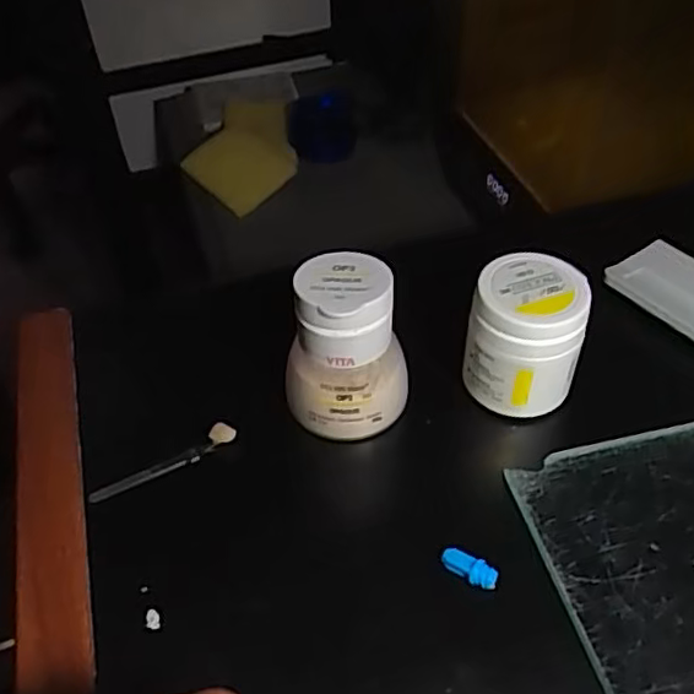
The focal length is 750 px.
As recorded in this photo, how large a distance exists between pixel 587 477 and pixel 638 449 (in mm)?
25

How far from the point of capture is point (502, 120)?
0.657 metres

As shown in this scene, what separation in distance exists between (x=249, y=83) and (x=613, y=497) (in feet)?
2.582

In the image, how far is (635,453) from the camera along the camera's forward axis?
0.948 feet

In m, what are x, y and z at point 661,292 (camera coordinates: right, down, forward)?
(0.143, -0.025, 0.342)

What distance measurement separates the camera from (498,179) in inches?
25.99

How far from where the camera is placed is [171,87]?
0.956 metres

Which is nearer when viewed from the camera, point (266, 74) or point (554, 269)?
point (554, 269)

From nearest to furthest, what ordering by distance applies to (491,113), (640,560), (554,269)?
(640,560)
(554,269)
(491,113)

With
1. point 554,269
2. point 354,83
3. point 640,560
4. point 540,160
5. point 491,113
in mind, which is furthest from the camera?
point 354,83

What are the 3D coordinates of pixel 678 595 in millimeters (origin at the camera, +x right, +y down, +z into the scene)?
(110, 83, 250)

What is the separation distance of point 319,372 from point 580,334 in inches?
3.86

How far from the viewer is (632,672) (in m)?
0.232

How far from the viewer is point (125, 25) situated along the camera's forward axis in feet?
2.921

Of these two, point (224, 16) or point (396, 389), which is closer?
point (396, 389)

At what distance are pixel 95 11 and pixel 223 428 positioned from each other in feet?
2.501

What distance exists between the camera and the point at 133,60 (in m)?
0.942

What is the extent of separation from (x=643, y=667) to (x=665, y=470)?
0.255 feet

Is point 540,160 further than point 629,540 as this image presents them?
Yes

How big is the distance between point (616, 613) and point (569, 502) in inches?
1.68

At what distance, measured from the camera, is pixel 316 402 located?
0.290 metres

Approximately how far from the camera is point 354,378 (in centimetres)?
28.7

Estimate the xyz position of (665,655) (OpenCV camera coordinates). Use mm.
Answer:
(100, 97, 236)
